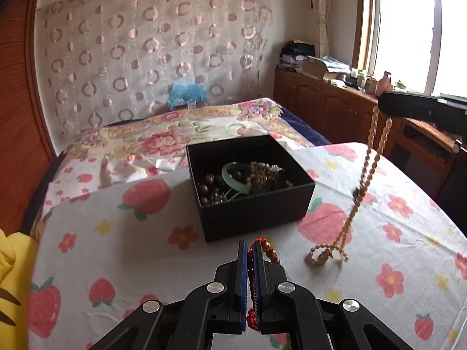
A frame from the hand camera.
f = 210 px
Does the black box surpass 0.2 m in width? Reply YES or NO.
NO.
What is the direct line distance between the black box near (238, 216) and the strawberry-and-flower printed bed sheet near (118, 248)? (in meters) Leave out the unit.
0.149
